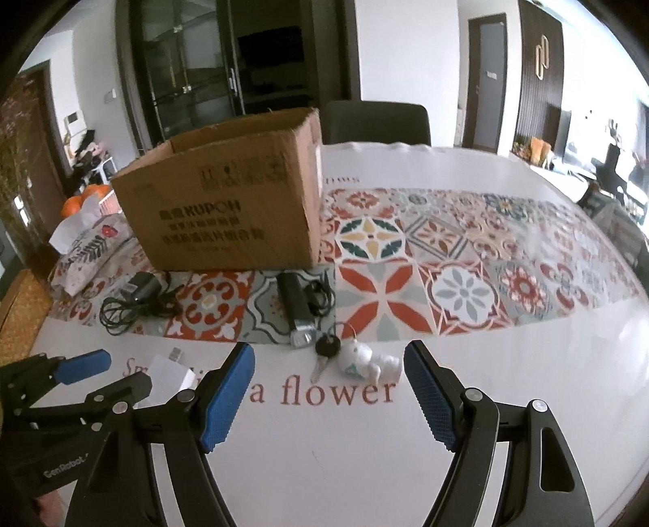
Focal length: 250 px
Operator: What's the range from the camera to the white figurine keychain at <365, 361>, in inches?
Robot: 6.8 inches
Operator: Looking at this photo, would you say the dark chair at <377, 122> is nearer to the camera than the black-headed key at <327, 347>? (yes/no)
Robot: No
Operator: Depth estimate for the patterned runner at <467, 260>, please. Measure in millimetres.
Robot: 271 millimetres
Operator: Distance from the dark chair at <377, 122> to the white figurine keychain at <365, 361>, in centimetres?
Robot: 80.7 centimetres
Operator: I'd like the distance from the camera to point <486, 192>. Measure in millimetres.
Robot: 398 millimetres
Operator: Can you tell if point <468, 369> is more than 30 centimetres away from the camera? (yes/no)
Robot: No
